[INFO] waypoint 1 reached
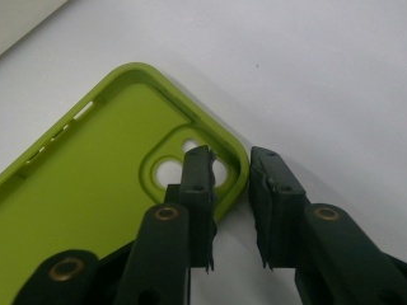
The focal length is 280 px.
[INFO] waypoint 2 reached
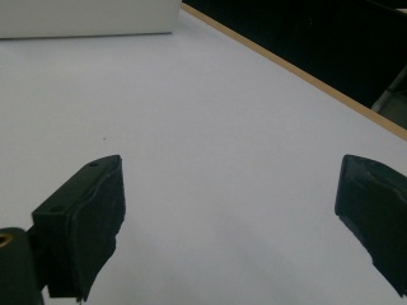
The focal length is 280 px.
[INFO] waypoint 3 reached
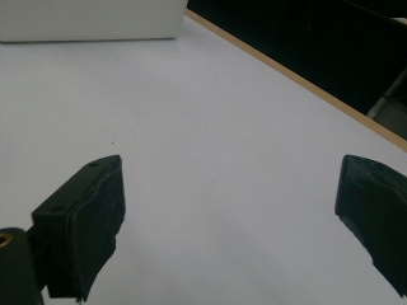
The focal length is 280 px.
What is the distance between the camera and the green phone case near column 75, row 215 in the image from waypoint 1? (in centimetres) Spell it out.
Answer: twelve centimetres
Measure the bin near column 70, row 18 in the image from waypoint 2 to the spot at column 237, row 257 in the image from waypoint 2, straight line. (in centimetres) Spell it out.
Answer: thirty-three centimetres
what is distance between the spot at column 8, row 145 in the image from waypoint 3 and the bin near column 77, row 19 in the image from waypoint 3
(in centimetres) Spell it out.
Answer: twenty centimetres
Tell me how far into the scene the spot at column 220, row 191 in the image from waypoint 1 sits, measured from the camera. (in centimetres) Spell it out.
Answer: twelve centimetres
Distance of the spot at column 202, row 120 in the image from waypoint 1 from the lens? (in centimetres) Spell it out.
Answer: twelve centimetres
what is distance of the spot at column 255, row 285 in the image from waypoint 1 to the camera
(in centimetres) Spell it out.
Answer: ten centimetres
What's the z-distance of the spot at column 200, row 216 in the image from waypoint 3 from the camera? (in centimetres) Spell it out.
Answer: twenty centimetres
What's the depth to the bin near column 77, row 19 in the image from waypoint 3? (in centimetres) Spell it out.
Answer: thirty-four centimetres
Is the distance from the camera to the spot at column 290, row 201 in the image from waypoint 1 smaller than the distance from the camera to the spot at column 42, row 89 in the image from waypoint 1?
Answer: yes
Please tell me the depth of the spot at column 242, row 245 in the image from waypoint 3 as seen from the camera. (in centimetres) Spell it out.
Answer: nineteen centimetres
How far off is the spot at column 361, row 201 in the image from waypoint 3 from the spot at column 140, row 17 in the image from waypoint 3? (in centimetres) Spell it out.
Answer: thirty-nine centimetres
